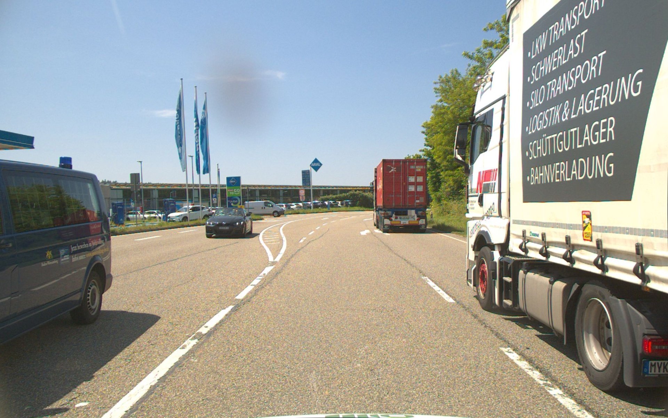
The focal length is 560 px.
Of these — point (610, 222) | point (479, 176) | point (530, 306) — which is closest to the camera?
point (610, 222)

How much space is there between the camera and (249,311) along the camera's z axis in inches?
321

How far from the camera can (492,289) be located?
804 cm

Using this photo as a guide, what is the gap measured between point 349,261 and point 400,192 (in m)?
14.8

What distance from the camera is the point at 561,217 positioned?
548 centimetres

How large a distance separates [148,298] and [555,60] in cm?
700

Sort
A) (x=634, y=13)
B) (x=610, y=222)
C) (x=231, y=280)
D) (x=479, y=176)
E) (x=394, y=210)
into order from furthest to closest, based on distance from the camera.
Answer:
(x=394, y=210)
(x=231, y=280)
(x=479, y=176)
(x=610, y=222)
(x=634, y=13)

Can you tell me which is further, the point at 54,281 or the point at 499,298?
the point at 499,298

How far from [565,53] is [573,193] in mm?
1335

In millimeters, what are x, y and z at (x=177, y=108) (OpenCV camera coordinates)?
(-11759, -6751, 40840)

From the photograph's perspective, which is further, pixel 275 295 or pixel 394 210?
pixel 394 210

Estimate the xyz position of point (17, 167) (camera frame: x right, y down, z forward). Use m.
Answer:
(-3.38, -0.39, 5.90)

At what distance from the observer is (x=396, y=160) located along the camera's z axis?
99.1 feet

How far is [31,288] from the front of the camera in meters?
5.45

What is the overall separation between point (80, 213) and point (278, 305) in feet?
10.2

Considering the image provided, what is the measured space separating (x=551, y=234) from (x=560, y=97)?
1318 millimetres

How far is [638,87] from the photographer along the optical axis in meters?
4.04

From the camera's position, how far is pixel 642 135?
4.01m

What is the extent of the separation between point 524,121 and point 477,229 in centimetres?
249

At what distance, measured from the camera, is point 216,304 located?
868 centimetres

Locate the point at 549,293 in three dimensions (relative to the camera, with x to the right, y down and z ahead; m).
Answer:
(2.23, 0.89, 5.96)

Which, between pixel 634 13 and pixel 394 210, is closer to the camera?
pixel 634 13

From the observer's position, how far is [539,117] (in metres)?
6.19
